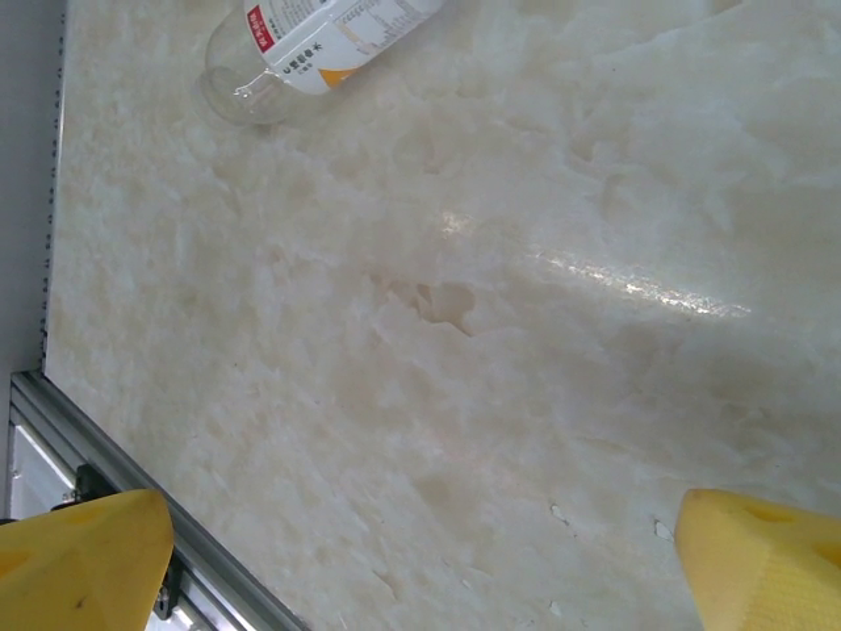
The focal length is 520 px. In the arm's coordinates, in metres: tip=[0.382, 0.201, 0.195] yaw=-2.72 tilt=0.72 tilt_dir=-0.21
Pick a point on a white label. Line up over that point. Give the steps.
White label: at (313, 42)
Where the gripper would land: (643, 378)
Offset right in the image ≈ -0.155 m
Offset up in the image ≈ 0.173 m
Image right, in the arm's axes = (cos(yaw), sin(yaw)) = (cos(-2.72), sin(-2.72)) = (-0.912, -0.409)
Image up, in the arm's axes = (-sin(yaw), cos(yaw)) = (0.409, -0.912)
Move = offset right * image right + offset up * image up = -0.155 * (-0.912, -0.409) + 0.173 * (0.409, -0.912) = (0.212, -0.094) m
Goal = tip + move = (0.382, 0.201) + (0.212, -0.094) = (0.594, 0.107) m
Distance to move = sqrt(0.212^2 + (-0.094)^2) = 0.232 m
Lined up before moving (within 0.02 m)? 0.232 >= 0.02, so no
